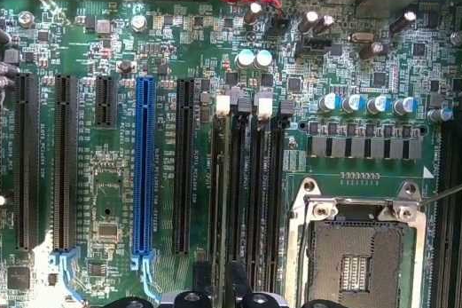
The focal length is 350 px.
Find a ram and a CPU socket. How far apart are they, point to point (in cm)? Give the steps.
Ram: at (223, 243), depth ≈ 18.3 cm
CPU socket: at (353, 269), depth ≈ 18.9 cm
Difference across the image ≈ 7.3 cm
Depth difference = 18.9 − 18.3 = 0.6 cm
Total distance = √(difference across the image² + depth difference²) = √(7.3² + 0.6²) = 7.3 cm
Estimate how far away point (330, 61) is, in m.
0.183
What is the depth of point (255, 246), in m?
0.185
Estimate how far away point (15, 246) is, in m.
0.183
